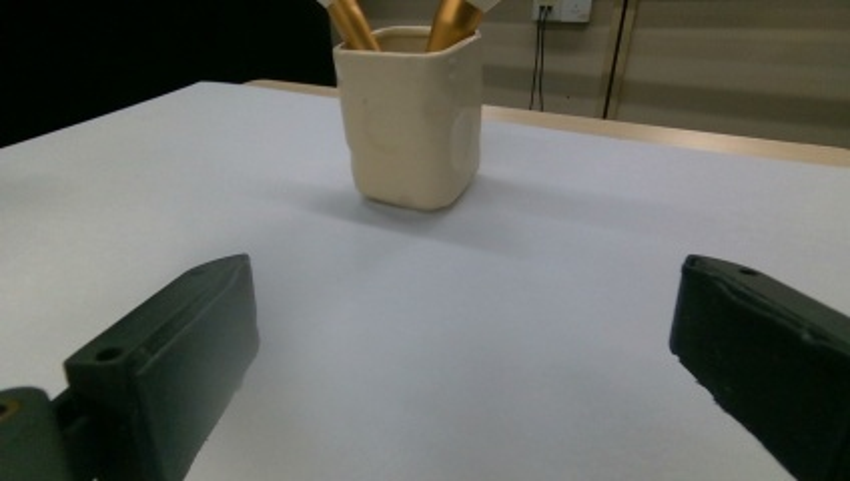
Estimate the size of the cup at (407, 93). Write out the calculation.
Physical span ≈ 13.4 cm
Endpoints: (407, 27), (407, 207)
Span in the image = 207 − 27 = 180 px
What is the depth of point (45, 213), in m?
0.34
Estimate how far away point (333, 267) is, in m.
0.27
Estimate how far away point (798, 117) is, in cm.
119.7
